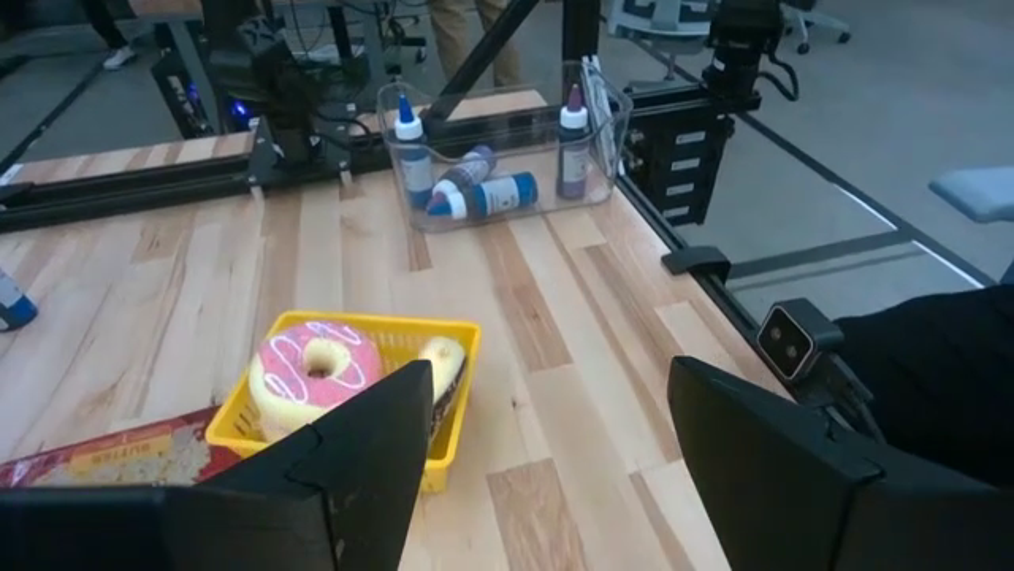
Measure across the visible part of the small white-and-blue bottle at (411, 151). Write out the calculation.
True size ≈ 10.9 cm
Edges: (399, 103), (425, 207)
Size in the image = sqrt((425 - 399)^2 + (207 - 103)^2) = 107 px
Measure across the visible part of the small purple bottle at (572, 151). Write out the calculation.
True size ≈ 12.0 cm
Edges: (571, 199), (575, 85)
Size in the image = sqrt((575 - 571)^2 + (199 - 85)^2) = 114 px
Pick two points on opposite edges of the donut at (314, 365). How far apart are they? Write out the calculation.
True size ≈ 7.8 cm
Edges: (254, 400), (366, 338)
Size in the image = sqrt((366 - 254)^2 + (400 - 338)^2) = 128 px
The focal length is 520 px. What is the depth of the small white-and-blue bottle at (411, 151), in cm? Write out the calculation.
Distance = focal length * true size / size in the image = 520 * 10.9 / 107 = 53.0 cm
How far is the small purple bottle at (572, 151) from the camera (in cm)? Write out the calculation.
Distance = focal length * true size / size in the image = 520 * 12.0 / 114 = 54.7 cm
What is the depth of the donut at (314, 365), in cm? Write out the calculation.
Distance = focal length * true size / size in the image = 520 * 7.8 / 128 = 31.7 cm
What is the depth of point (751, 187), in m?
2.21
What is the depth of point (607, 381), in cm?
39.8
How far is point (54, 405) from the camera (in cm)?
40.2
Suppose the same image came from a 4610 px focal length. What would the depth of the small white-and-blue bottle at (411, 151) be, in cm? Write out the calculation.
Distance = focal length * true size / size in the image = 4610 * 10.9 / 107 = 469.6 cm
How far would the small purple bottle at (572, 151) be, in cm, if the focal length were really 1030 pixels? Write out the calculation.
Distance = focal length * true size / size in the image = 1030 * 12.0 / 114 = 108.4 cm
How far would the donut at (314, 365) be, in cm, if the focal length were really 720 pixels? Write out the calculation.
Distance = focal length * true size / size in the image = 720 * 7.8 / 128 = 43.9 cm
